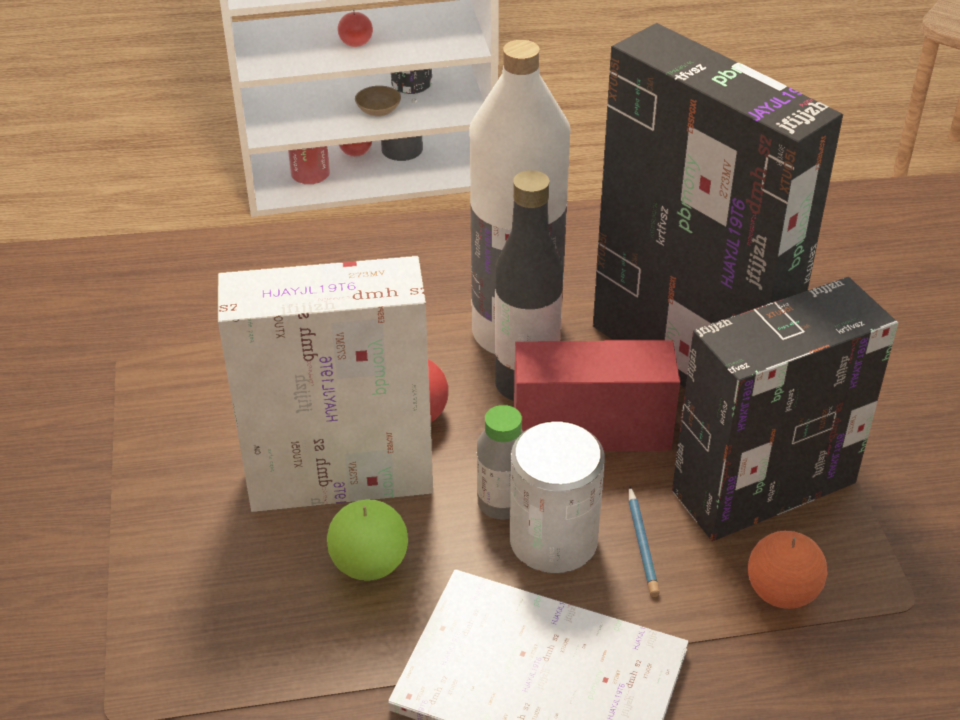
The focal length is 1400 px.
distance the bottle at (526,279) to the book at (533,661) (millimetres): 327
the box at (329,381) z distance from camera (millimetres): 1114
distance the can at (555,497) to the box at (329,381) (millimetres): 201
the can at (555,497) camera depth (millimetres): 1087
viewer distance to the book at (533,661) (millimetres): 1079
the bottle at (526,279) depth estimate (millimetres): 1205
